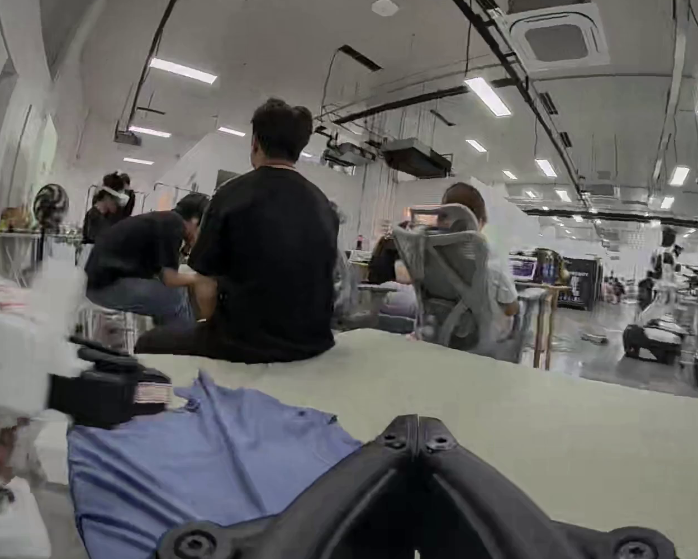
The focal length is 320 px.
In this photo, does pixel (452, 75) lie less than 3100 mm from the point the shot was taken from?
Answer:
No.
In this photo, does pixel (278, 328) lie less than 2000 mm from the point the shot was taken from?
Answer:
Yes.
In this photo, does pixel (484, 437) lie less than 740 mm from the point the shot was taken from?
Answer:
Yes.
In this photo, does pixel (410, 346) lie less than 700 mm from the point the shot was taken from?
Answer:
No.
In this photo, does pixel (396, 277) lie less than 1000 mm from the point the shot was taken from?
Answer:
No.
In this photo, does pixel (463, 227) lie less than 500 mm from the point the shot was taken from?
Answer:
No.
